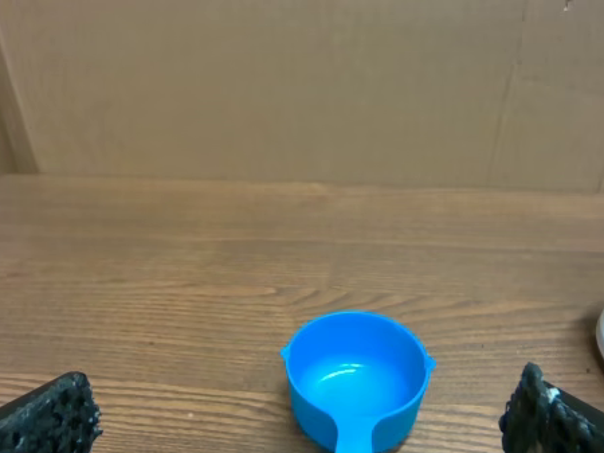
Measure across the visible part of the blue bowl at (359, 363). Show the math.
Real span ≈ 9.2 cm
Edges: (322, 316), (396, 446)
Span in pixels = √((396 − 322)² + (446 − 316)²) = 150 px
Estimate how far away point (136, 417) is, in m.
0.288
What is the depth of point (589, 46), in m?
0.505
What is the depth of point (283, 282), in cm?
41.8
